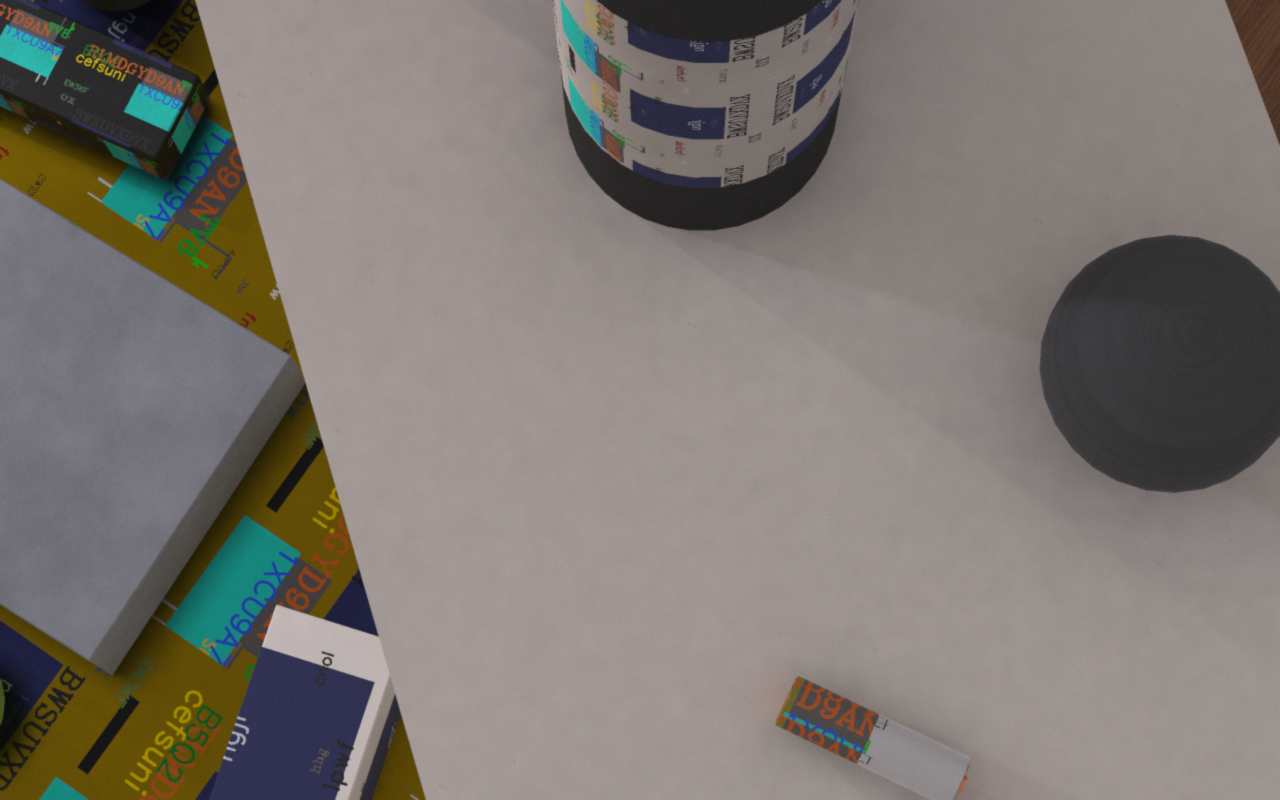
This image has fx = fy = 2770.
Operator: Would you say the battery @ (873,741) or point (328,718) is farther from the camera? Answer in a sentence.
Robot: Comparing the battery @ (873,741) with point (328,718), the object at greater depth is point (328,718).
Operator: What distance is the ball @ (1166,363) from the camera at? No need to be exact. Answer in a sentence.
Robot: The z-distance from the camera to the ball @ (1166,363) is 2 ft.
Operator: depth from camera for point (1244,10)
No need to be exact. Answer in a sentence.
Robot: By my estimate, point (1244,10) is 8 ft from the camera.
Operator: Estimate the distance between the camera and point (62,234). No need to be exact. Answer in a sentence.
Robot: Point (62,234) lies at roughly 4 ft from the camera.
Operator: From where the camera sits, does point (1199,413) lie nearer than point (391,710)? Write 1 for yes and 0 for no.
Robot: 1
